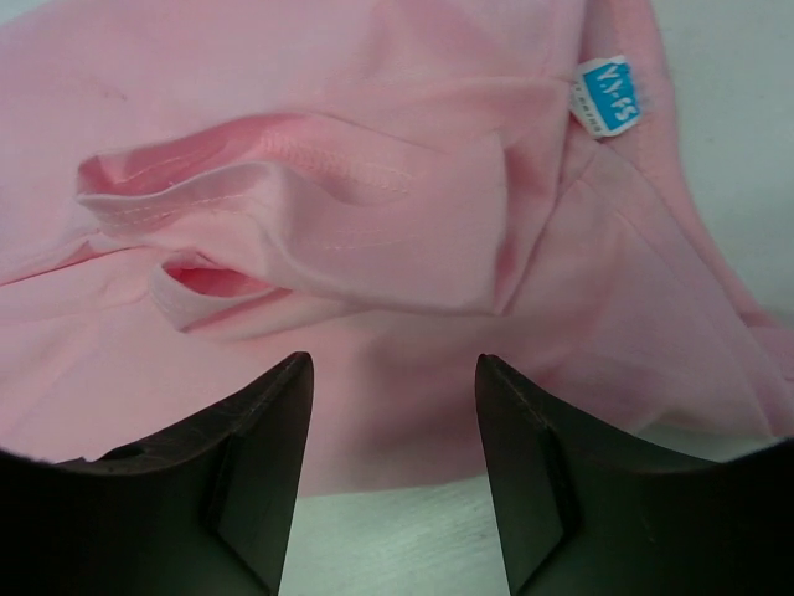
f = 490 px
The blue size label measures 19 millimeters across.
